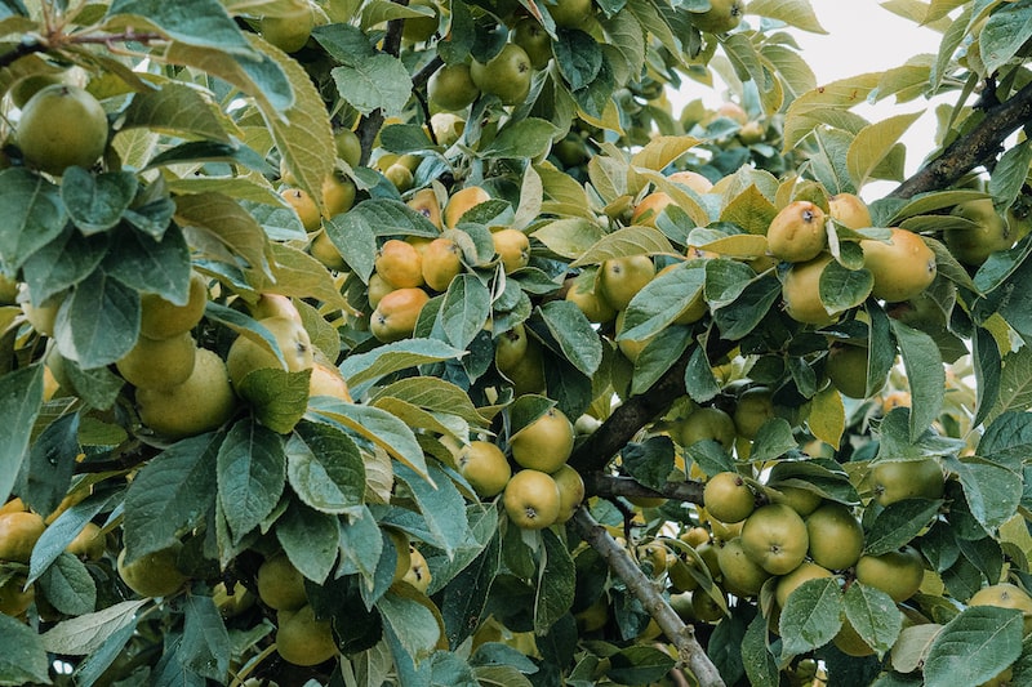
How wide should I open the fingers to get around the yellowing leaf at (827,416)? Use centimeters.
That'd be about 3.2 cm.
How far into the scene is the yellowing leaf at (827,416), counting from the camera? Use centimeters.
That's 135.6 cm.
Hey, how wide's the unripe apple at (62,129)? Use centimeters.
It's about 5.0 cm across.
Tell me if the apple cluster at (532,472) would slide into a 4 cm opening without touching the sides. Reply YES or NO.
NO
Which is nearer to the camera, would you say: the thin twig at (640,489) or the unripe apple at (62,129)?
Pretty sure it's the unripe apple.
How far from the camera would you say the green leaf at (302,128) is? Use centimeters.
It's about 93.2 cm away.
